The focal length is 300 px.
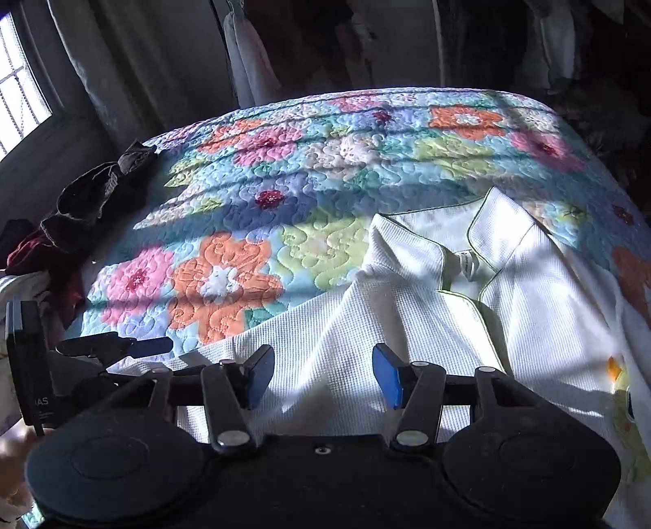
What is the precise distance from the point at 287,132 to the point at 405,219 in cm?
38.3

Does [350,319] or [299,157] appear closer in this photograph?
[350,319]

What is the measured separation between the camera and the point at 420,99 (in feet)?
1.99

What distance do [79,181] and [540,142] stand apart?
1.00 meters

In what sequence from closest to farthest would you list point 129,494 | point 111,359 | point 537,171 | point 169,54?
point 129,494 → point 111,359 → point 537,171 → point 169,54

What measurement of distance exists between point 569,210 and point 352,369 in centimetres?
36.9

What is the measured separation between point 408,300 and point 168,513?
28.3 cm

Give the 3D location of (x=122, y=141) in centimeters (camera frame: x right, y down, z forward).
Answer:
(-86.4, -62.0, 100.7)

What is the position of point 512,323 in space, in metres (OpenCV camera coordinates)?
(0.187, 0.038, 0.254)

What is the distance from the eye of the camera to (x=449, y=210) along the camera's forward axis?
1.180ft

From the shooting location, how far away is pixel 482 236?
0.31m

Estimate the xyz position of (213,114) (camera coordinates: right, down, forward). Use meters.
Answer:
(-0.517, -0.814, 1.229)

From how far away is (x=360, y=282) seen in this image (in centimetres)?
29.7

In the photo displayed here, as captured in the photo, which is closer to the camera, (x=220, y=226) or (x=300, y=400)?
(x=300, y=400)

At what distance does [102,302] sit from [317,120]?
564mm

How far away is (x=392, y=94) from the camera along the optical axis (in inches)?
25.41

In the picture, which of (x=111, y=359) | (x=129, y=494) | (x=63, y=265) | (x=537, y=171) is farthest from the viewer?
(x=63, y=265)

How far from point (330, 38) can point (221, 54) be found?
21.23 inches

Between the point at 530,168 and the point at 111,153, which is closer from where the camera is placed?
the point at 530,168

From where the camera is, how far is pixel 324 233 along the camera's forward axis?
387mm

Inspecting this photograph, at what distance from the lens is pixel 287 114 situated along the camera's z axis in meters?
0.67

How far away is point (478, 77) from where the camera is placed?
747 millimetres

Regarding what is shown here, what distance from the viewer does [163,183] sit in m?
0.61
